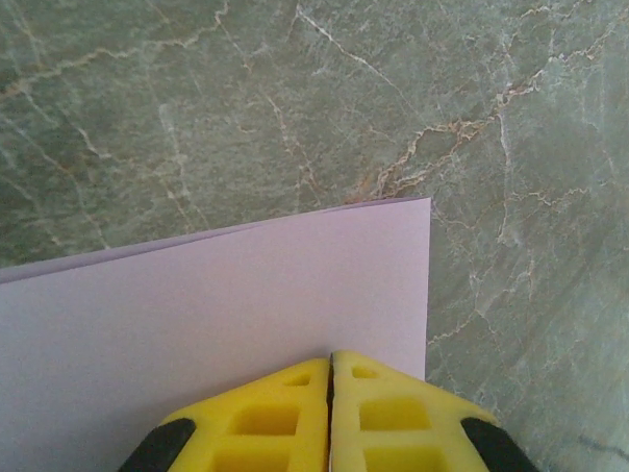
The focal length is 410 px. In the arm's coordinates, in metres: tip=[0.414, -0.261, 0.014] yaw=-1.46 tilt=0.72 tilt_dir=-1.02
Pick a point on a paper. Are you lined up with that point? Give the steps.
Paper: at (111, 344)
Spot straight below the gripper: (326, 373)
Gap right in the image ≈ -0.043 m
Gap up in the image ≈ 0.020 m
Image right, in the arm's axes = (cos(yaw), sin(yaw)) = (cos(-1.46), sin(-1.46)) = (0.111, -0.994)
Image up, in the arm's axes = (-sin(yaw), cos(yaw)) = (0.994, 0.111)
Move = gap right × image right + gap up × image up = -0.043 × (0.111, -0.994) + 0.020 × (0.994, 0.111) = (0.015, 0.045) m
Target = tip + move = (0.414, -0.261) + (0.015, 0.045) = (0.429, -0.216) m
Distance to move = √(0.015² + 0.045²) = 0.047 m
Lined up (within 0.02 m)? 0.047 ≥ 0.02, so no
